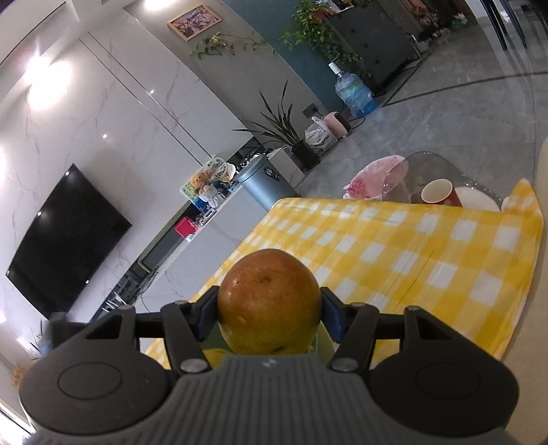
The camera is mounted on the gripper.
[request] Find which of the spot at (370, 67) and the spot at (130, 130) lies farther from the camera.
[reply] spot at (370, 67)
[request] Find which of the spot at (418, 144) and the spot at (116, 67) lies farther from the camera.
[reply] spot at (116, 67)
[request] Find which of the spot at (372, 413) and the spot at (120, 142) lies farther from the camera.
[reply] spot at (120, 142)
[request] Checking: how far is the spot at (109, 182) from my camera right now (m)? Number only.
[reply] 1.64
